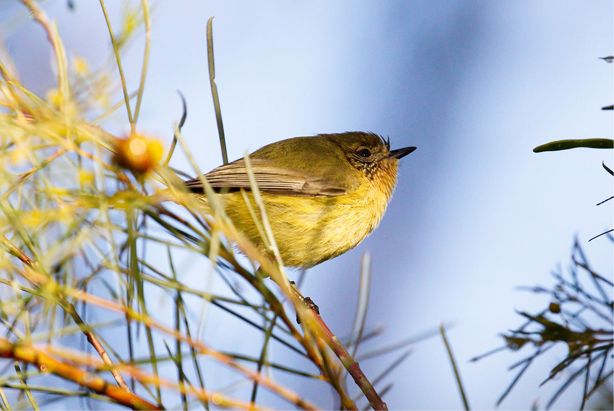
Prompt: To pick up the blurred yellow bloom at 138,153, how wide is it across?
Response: 0.012 m

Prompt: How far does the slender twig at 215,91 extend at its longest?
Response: 0.045 m

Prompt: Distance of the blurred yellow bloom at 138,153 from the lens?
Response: 0.217 m

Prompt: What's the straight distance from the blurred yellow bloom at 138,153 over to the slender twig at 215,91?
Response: 0.054 m

